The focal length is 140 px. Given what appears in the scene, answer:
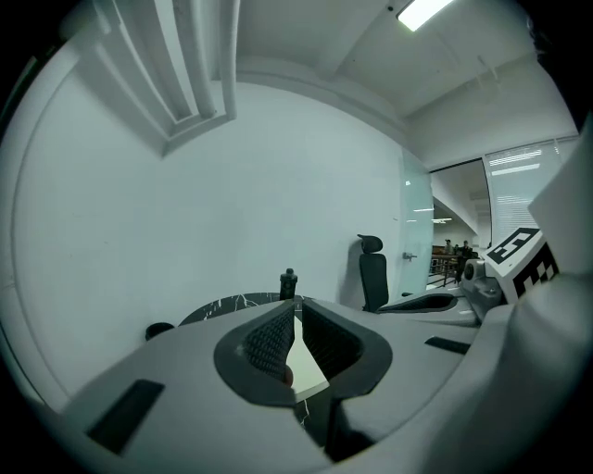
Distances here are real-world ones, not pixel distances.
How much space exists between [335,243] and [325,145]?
38.57 inches

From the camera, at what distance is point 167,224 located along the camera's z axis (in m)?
0.85

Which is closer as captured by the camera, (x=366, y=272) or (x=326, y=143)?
(x=366, y=272)

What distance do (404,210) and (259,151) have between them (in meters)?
1.84

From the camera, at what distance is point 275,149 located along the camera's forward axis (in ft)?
3.65

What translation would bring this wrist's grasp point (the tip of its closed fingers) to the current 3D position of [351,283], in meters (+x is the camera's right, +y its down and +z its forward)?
(0.529, 0.445, 1.192)

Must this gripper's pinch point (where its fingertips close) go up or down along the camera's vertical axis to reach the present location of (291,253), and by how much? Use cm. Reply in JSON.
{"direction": "down", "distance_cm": 10.5}

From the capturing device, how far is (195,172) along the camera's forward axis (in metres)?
0.92

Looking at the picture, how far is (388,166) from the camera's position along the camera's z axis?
4.996 feet

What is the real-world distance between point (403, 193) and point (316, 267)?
156.2 centimetres

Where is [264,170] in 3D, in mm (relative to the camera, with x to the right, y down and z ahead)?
(-274, -523, 1085)

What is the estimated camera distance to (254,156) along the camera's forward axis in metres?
1.06

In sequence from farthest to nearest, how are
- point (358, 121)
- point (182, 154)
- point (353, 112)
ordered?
point (353, 112) → point (358, 121) → point (182, 154)

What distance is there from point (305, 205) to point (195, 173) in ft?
3.13

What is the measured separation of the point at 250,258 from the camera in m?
1.04

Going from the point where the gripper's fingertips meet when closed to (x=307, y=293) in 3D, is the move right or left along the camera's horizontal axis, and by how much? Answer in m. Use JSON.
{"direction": "right", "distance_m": 0.074}

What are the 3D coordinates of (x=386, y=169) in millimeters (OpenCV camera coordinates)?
(1125, -811, 1506)

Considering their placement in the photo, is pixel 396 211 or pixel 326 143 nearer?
pixel 326 143

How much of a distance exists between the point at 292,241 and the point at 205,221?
700 mm

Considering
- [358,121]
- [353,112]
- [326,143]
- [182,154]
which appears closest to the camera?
[182,154]

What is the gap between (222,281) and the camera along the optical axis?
0.97m

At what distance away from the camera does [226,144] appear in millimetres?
994

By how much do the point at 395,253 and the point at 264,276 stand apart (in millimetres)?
1507

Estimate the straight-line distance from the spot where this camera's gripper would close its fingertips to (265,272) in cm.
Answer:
102.5

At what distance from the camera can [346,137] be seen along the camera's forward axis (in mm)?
1341

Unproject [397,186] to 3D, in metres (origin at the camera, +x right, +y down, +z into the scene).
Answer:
(1.290, -0.618, 1.549)

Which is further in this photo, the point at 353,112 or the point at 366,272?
the point at 353,112
